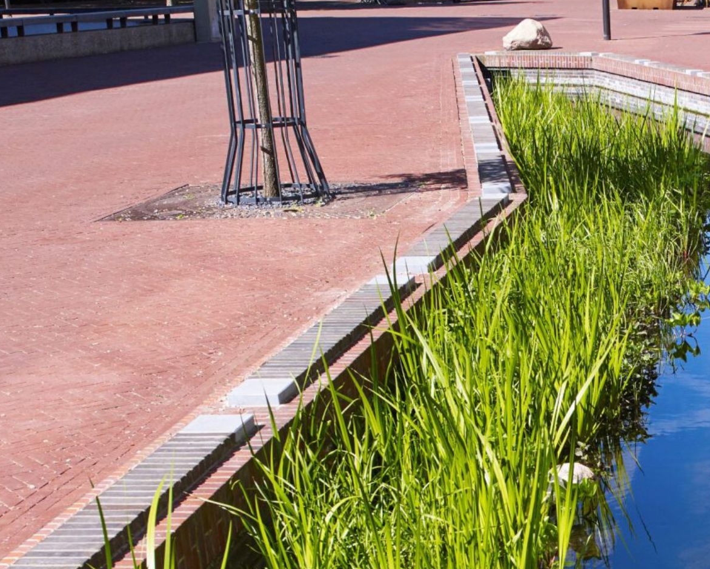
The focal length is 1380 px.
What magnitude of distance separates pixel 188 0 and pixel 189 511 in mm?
46083

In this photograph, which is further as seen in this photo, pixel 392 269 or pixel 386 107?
pixel 386 107

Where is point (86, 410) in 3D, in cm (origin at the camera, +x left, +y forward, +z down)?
(106, 553, 50)

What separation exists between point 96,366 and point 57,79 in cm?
1701

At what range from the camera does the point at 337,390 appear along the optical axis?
516cm

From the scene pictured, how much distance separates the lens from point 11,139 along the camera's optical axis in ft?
49.7

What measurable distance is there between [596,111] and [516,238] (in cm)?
478

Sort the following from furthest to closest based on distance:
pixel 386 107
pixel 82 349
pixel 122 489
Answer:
1. pixel 386 107
2. pixel 82 349
3. pixel 122 489

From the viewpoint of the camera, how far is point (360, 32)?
31.2 m

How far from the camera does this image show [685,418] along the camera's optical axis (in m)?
6.68

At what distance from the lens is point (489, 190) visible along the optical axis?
8735mm

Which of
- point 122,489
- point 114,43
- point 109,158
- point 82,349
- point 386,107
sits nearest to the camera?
point 122,489

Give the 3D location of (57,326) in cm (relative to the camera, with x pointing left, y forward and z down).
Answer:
(147, 691, 21)

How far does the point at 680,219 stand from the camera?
29.9 ft

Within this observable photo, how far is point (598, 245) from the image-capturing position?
7.03 meters

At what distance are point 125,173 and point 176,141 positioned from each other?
217 cm

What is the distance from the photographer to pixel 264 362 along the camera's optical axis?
17.5 ft

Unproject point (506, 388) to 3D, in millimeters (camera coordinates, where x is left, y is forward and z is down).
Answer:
(-511, 4618, 350)

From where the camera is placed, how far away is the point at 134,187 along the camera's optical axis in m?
11.5

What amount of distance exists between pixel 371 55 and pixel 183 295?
56.7 feet

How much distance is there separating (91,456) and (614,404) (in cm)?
256

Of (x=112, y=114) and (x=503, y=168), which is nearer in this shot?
(x=503, y=168)
